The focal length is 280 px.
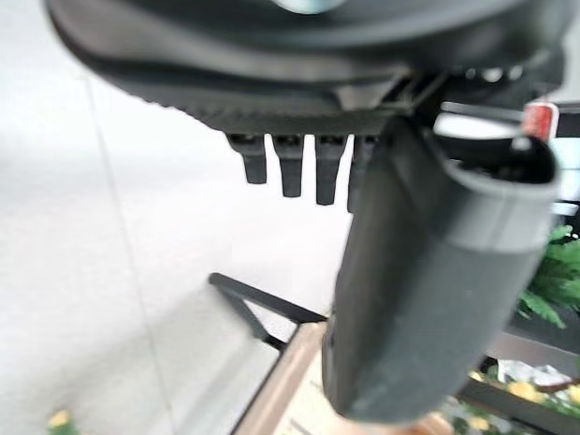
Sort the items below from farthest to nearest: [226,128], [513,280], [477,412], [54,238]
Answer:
[54,238] → [477,412] → [226,128] → [513,280]

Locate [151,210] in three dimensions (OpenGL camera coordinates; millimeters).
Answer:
(-291, 15, -612)

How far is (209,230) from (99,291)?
0.257 metres

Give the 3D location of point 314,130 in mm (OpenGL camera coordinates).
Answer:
(8, 26, -86)

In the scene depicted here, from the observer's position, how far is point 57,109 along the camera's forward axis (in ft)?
1.573

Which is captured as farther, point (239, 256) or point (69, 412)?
point (239, 256)

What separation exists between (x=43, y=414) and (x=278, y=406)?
0.434 meters

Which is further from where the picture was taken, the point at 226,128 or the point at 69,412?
the point at 69,412

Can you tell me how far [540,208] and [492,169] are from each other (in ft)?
0.039

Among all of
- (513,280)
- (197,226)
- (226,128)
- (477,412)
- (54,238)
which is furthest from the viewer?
(197,226)

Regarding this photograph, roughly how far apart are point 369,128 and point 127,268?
632 mm

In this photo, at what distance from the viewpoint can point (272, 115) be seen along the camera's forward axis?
77 mm

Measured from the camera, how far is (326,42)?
47 millimetres

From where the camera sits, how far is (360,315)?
0.233ft

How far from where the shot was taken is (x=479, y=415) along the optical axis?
0.377m

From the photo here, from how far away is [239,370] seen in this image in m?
0.869

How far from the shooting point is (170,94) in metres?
0.063

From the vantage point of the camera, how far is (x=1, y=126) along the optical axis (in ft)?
1.416

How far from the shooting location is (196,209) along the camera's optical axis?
69.3 cm

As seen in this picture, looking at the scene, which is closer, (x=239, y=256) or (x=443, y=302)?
(x=443, y=302)

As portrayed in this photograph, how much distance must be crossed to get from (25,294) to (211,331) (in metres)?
0.412

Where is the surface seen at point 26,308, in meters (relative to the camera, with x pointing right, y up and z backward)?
(-0.427, -0.148, -0.473)
